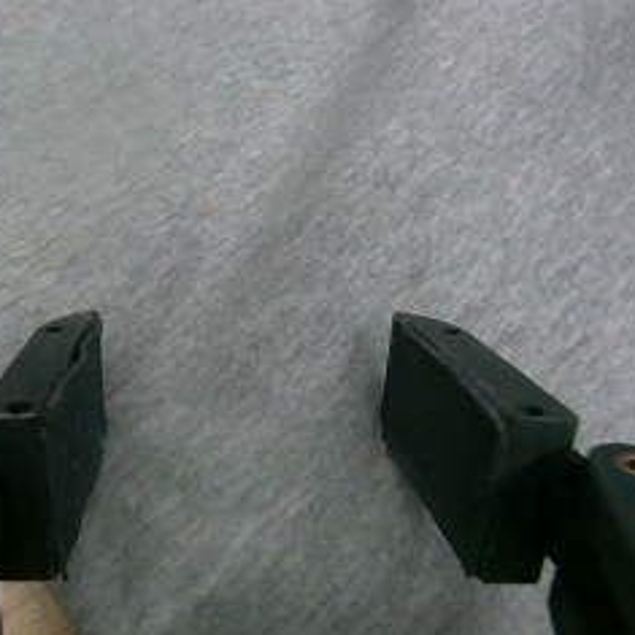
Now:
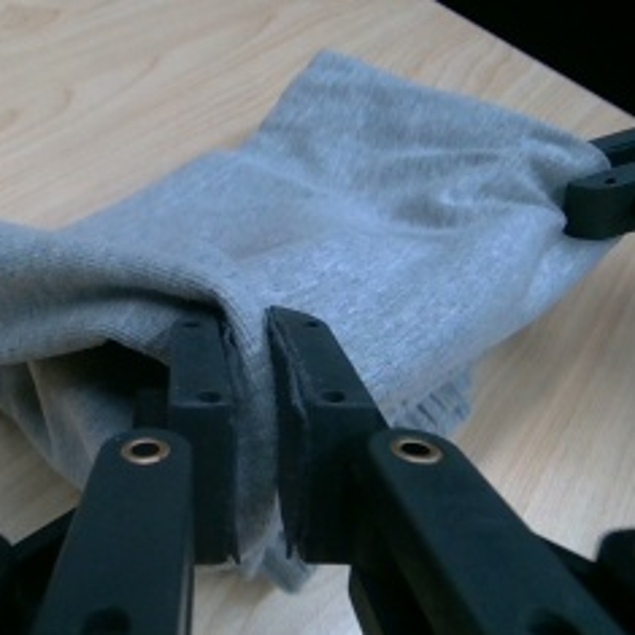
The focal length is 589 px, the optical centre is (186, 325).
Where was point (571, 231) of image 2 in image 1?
moved
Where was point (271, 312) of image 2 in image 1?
moved
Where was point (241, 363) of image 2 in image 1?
moved
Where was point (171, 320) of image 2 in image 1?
moved
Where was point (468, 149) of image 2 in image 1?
out of view
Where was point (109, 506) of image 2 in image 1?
on the gripper
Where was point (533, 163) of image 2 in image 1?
moved
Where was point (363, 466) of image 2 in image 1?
on the gripper
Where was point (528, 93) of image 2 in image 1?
out of view
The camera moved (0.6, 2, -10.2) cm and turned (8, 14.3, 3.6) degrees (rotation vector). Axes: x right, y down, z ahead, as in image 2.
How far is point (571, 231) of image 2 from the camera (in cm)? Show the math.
Same point in image 1: it moved, so can't triangulate
Depth: about 20.3 cm
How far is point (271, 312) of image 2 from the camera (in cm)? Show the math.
Same point in image 1: it moved, so can't triangulate
Depth: about 10.8 cm
